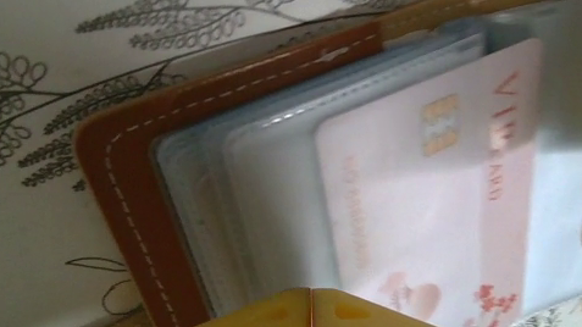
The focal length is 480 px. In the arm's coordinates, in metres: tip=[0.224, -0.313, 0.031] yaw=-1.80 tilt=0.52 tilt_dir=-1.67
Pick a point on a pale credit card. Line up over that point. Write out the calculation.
Pale credit card: at (427, 165)
Spot straight below the gripper: (278, 268)
Gap right in the image ≈ 0.027 m
Gap up in the image ≈ 0.025 m
Image right, in the arm's axes = (cos(yaw), sin(yaw)) = (cos(-1.80), sin(-1.80)) = (-0.227, -0.974)
Image up, in the arm's axes = (-sin(yaw), cos(yaw)) = (0.974, -0.227)
Move = gap right × image right + gap up × image up = 0.027 × (-0.227, -0.974) + 0.025 × (0.974, -0.227) = (0.018, -0.032) m
New position = tip + move = (0.224, -0.313) + (0.018, -0.032) = (0.242, -0.345) m
Length of the move = √(0.018² + (-0.032)²) = 0.037 m
Lined up already (within 0.02 m)? 0.037 ≥ 0.02, so no
